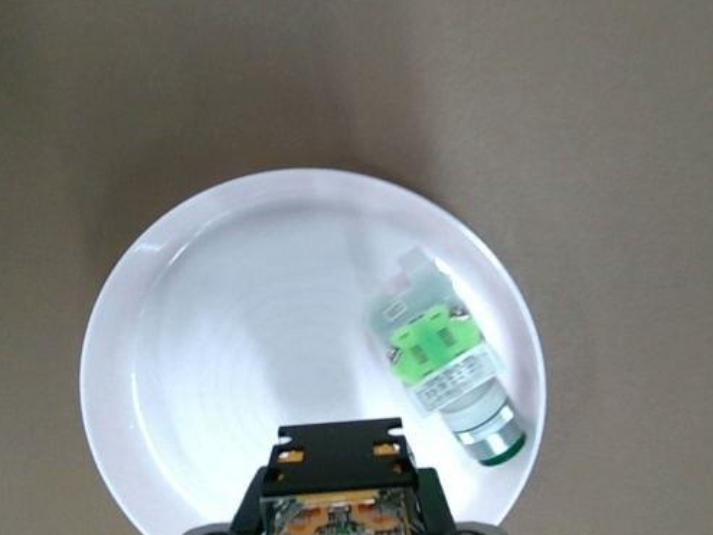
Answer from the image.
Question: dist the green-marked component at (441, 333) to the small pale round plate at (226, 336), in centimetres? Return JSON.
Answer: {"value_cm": 9.1}

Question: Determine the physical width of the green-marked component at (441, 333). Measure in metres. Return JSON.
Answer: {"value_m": 0.020}

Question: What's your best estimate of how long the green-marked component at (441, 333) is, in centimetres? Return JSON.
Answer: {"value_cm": 3.4}

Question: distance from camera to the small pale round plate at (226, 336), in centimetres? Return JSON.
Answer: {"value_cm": 23.2}

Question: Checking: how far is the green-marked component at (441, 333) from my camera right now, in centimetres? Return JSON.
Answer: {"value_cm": 20.3}

